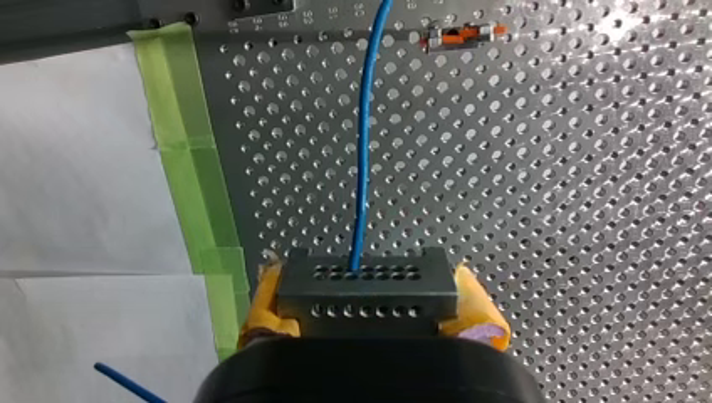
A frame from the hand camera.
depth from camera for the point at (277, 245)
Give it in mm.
463 mm
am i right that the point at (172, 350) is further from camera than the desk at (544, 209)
yes
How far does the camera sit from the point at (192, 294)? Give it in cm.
48.6 cm
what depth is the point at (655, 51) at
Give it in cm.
38.2 cm
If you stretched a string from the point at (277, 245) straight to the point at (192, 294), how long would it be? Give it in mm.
101 mm
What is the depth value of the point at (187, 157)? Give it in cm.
43.9 cm
